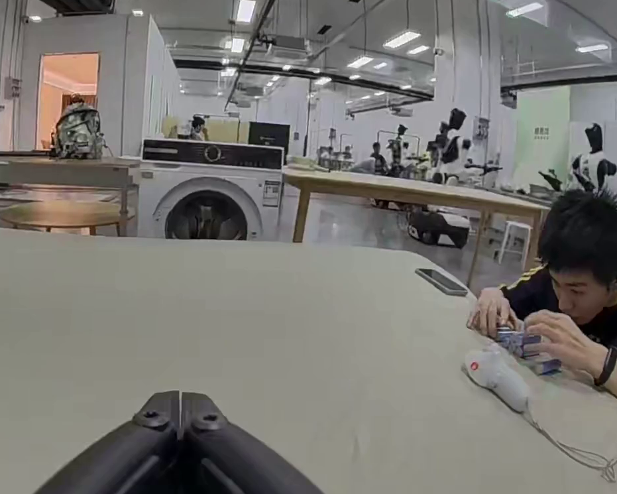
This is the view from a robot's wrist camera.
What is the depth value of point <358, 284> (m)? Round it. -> 0.9 metres
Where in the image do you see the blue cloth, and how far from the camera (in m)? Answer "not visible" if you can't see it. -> not visible
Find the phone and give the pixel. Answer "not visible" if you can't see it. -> <439, 278>
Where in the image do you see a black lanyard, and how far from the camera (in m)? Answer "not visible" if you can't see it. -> not visible
